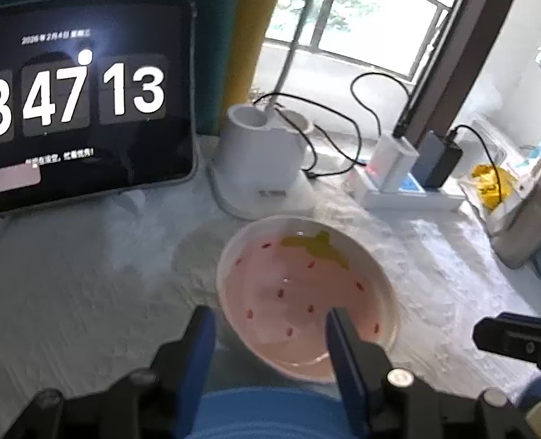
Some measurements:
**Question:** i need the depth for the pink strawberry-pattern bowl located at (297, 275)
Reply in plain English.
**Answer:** About 25.0 centimeters.

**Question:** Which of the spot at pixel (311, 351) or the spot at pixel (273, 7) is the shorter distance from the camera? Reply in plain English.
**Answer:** The closer one is the spot at pixel (311, 351).

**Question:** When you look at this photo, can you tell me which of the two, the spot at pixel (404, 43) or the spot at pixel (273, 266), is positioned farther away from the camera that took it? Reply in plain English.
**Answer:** I'd go with the spot at pixel (404, 43).

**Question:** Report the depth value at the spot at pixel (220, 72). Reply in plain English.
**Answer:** Roughly 30.3 centimeters.

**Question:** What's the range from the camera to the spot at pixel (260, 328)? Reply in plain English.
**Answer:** Depth: 22.3 centimeters.

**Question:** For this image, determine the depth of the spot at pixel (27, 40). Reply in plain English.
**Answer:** Looks like 17.9 centimeters.

